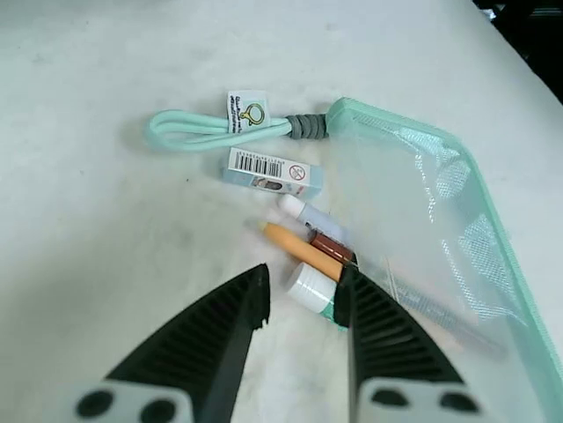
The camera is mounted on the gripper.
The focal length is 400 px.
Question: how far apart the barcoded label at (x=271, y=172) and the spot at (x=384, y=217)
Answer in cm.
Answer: 8.9

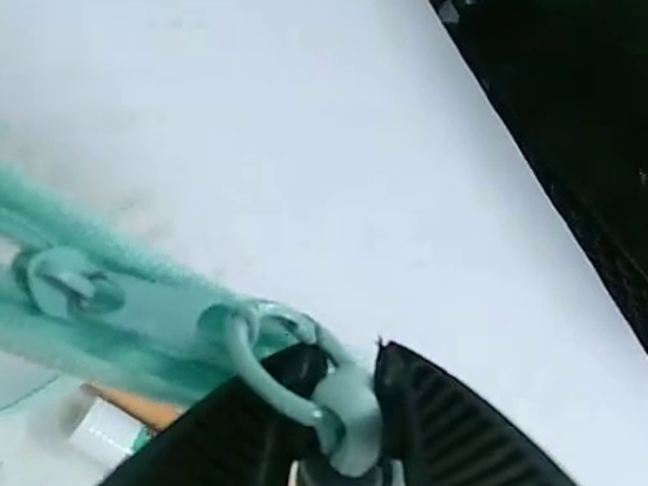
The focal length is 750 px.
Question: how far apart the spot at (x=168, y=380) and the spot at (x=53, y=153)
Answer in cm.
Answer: 23.4

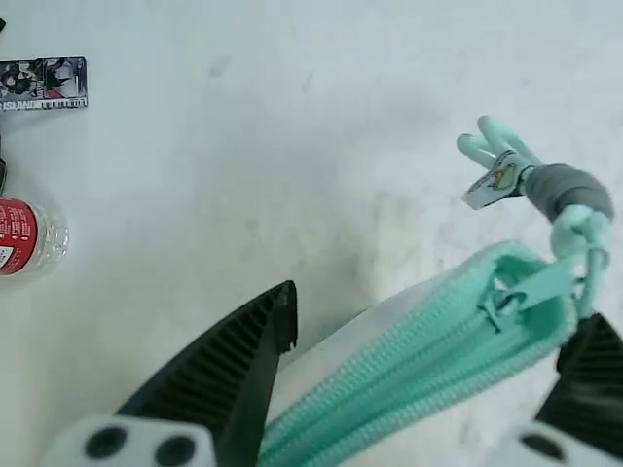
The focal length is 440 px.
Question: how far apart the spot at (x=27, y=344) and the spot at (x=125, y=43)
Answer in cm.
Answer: 27.1

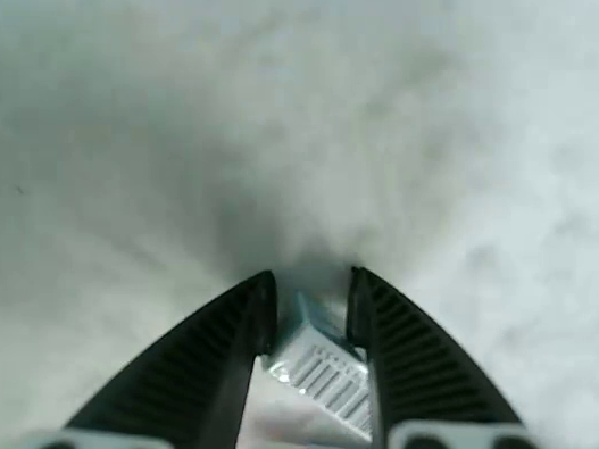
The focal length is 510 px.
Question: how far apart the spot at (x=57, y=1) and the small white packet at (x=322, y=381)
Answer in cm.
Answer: 11.3

